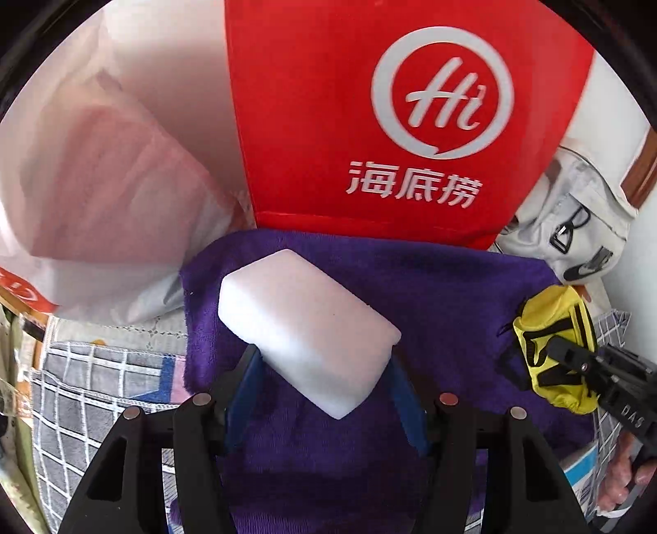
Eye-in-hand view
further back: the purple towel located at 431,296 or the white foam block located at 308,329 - The purple towel
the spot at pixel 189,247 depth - 15.5 cm
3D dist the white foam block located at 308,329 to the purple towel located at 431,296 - 14.2 cm
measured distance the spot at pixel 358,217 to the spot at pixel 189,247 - 12.3 cm
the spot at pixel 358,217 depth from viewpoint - 18.0 cm
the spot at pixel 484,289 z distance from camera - 21.3 cm
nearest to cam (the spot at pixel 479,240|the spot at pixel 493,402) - The spot at pixel 493,402
